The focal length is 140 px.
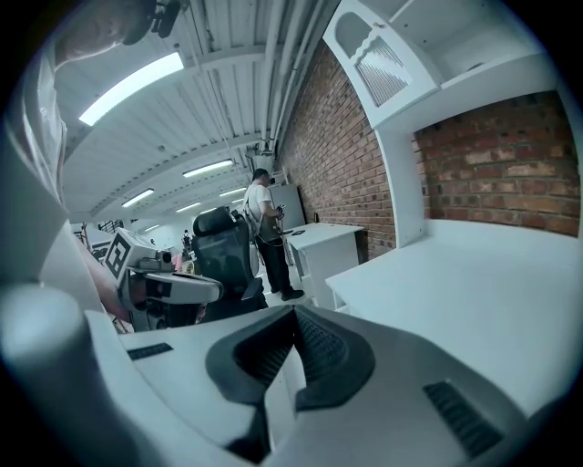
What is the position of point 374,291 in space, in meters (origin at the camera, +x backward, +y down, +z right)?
(-0.326, 0.152, 0.221)

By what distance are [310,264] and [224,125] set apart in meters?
2.794

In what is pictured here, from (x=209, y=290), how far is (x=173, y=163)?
3.581 m

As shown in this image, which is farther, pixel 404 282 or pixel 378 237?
pixel 378 237

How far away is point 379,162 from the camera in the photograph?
0.769m

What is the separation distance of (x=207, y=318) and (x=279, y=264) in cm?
96.5

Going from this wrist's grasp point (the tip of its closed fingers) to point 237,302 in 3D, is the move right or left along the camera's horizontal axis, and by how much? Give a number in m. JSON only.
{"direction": "left", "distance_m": 0.401}

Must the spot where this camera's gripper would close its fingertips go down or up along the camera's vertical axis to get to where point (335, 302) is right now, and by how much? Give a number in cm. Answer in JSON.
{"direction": "down", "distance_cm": 19.7}

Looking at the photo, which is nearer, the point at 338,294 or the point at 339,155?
the point at 338,294

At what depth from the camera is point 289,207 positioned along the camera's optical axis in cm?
246.6

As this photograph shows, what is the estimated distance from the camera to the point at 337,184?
52.50 inches

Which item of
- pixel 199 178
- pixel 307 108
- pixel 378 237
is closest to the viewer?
pixel 378 237

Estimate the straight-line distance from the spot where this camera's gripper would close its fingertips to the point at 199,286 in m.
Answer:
0.114

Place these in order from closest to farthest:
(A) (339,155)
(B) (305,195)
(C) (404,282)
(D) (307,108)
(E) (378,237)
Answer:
(C) (404,282), (E) (378,237), (A) (339,155), (D) (307,108), (B) (305,195)

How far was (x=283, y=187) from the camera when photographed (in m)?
2.403

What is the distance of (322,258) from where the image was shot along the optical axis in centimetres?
107.0

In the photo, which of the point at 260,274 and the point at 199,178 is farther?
the point at 199,178

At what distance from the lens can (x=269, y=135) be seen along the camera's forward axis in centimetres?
238.5

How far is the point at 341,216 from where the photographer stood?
1.455 meters

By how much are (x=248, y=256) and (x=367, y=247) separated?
40.28 inches

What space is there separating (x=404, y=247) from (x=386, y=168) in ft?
1.114

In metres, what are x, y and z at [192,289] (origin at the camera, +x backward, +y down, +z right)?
(-0.136, 0.065, -0.121)

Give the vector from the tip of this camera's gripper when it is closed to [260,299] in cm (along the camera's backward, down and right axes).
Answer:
(-67.6, 34.1, -19.2)

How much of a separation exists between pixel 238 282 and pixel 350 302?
2.850ft

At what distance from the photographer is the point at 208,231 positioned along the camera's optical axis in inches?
37.58

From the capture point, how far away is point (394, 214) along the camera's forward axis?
0.486 metres

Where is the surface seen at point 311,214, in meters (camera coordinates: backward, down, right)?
(-2.298, -0.348, 0.315)
